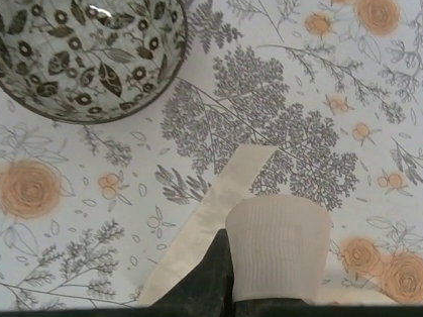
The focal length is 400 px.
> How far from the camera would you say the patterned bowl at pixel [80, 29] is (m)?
0.284 m.
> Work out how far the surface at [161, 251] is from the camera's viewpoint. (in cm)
27.4 cm.
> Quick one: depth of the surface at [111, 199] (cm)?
27.8 cm.
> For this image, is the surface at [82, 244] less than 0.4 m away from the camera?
Yep.
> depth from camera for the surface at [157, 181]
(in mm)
284 mm.
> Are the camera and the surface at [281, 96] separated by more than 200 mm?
Yep.
